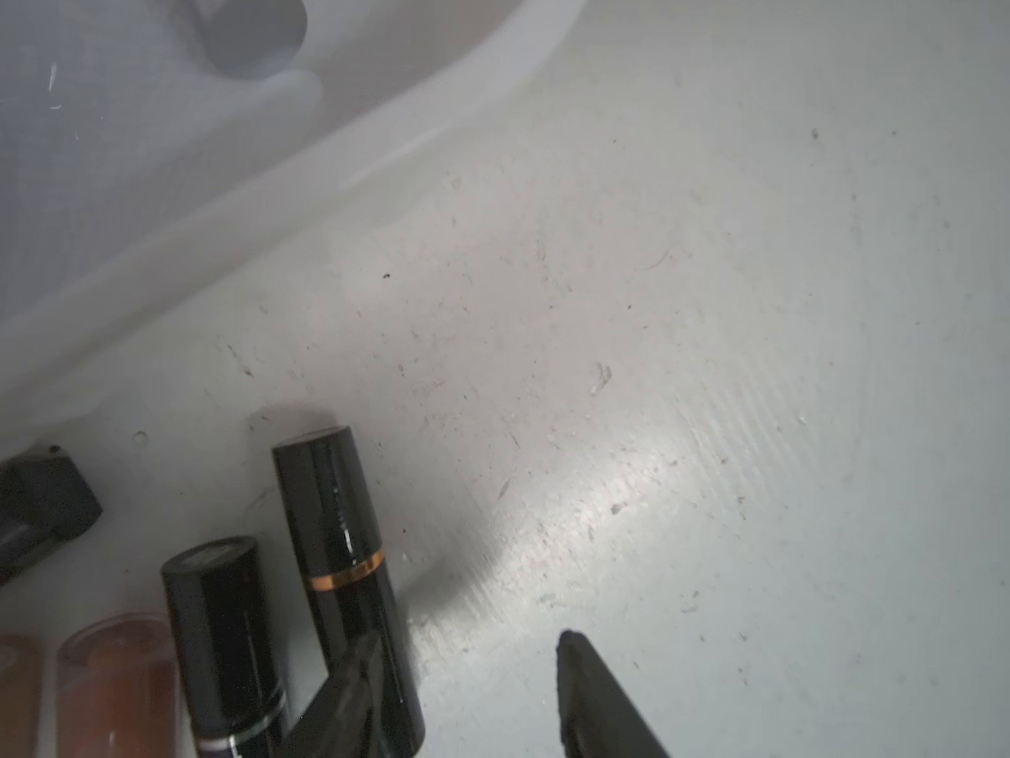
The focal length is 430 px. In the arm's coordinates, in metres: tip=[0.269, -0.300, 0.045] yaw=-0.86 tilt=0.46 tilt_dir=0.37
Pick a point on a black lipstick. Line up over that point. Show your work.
Black lipstick: at (348, 572)
Where the gripper would land: (430, 582)
Gap right in the picture ≈ -0.022 m
Gap up in the picture ≈ 0.011 m
Picture right, in the arm's axes = (cos(yaw), sin(yaw)) = (cos(-0.86), sin(-0.86)) = (0.652, -0.758)
Picture up, in the arm's axes = (-sin(yaw), cos(yaw)) = (0.758, 0.652)
Move = gap right × picture right + gap up × picture up = -0.022 × (0.652, -0.758) + 0.011 × (0.758, 0.652) = (-0.006, 0.024) m
Goal = tip + move = (0.269, -0.300) + (-0.006, 0.024) = (0.263, -0.276) m
Length of the move = √((-0.006)² + 0.024²) = 0.025 m
Already lined up (within 0.02 m)? 0.025 ≥ 0.02, so no
